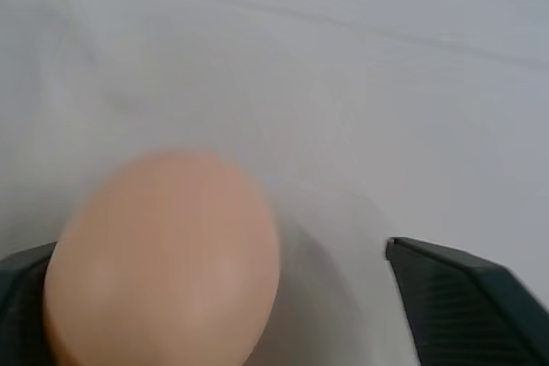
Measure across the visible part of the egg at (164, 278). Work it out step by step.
Actual size: about 4.0 cm
Edge pixels: (68, 222), (261, 334)
Apparent size = sqrt((261 - 68)^2 + (334 - 222)^2) = 223 px
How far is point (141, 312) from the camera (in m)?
0.071
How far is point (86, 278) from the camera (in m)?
0.074
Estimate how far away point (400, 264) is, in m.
0.093
